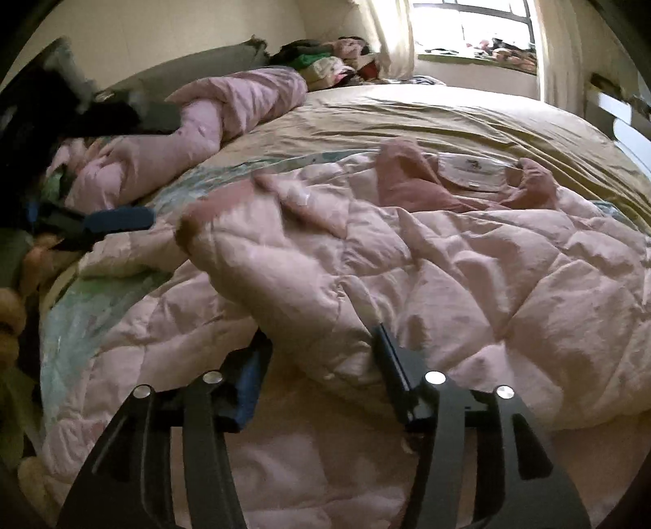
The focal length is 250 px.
[request] Check whether the collar located at 467,174 lies at a greater depth than the jacket located at 467,285.
[reply] yep
[request] does the spot at 169,90 sit further than 200 centimetres away from the lens
[reply] nope
[request] How far back from the lens is the sleeve located at 260,260, in centimetres?
[reply] 10.2 centimetres
[request] What distance is the spot at 331,164 from the camera at, in centimetres?
[reply] 32.2 centimetres
[request] Which one's nearer, the spot at 317,285 or the spot at 507,423?
[reply] the spot at 507,423
[request] How far off is the spot at 322,272 from whoever took this picture, in centimetres?
[reply] 12.3 centimetres
